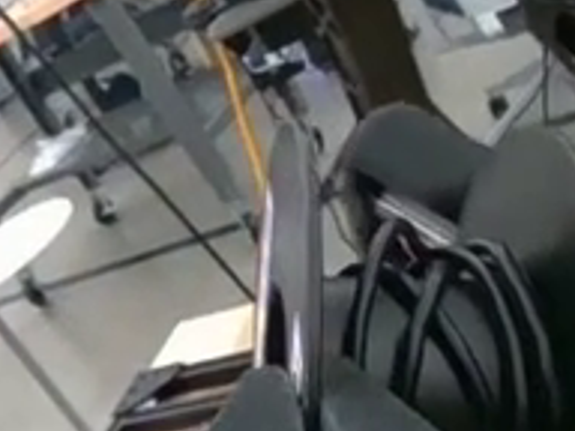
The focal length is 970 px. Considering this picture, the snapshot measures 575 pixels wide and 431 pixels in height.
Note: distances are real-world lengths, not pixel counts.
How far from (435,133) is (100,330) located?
3.016 metres

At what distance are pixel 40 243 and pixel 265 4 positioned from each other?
1153 mm

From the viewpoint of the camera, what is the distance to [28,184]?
351.4 cm

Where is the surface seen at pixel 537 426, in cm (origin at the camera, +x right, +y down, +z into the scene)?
(3.2, 2.7, 12.7)

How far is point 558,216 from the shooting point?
133 mm

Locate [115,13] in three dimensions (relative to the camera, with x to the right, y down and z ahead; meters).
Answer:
(-0.533, -0.618, 2.961)

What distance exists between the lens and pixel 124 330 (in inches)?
121.06

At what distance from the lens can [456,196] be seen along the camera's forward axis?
9.95 inches

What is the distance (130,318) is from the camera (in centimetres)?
311.6

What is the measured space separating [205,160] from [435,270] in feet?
10.012

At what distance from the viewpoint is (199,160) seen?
3.174 m

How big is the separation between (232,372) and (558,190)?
30.59 inches

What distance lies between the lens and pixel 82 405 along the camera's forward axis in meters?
2.772

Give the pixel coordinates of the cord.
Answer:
(456, 354)

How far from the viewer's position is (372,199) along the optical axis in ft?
0.868
